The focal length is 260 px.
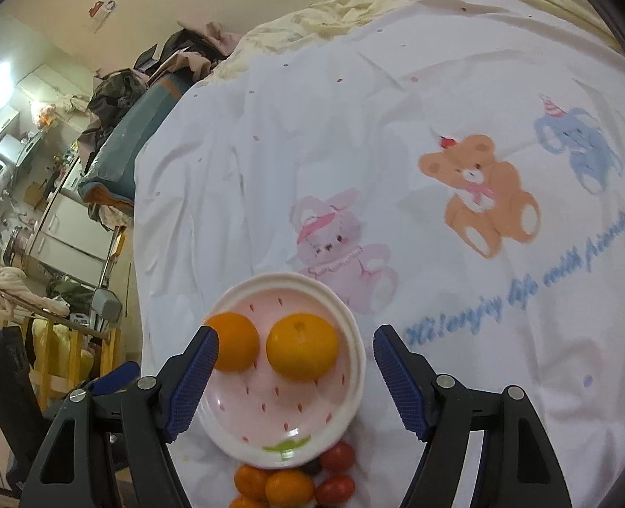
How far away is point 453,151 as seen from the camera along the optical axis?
0.772 ft

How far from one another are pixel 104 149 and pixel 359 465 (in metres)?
0.641

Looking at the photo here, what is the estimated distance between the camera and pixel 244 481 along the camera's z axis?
17.3cm

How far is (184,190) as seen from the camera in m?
0.428

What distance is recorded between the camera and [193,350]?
8.9cm

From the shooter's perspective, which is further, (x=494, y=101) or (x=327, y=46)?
(x=327, y=46)

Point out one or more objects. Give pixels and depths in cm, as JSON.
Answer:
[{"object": "cloth", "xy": [476, 242], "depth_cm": 19.3}]

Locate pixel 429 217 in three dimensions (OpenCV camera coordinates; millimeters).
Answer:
(108, -34, 224)

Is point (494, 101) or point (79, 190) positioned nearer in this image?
point (494, 101)

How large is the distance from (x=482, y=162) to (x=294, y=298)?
0.242 metres

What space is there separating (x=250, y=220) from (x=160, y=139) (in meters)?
0.357

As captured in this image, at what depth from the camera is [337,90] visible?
0.364 meters

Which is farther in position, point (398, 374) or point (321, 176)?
point (321, 176)

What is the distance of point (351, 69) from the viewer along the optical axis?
374 mm

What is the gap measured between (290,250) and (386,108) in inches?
8.81

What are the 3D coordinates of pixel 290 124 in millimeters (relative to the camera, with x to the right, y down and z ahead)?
(-33, -204, 380)

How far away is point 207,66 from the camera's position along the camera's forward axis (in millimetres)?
672

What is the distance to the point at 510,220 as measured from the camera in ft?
0.613
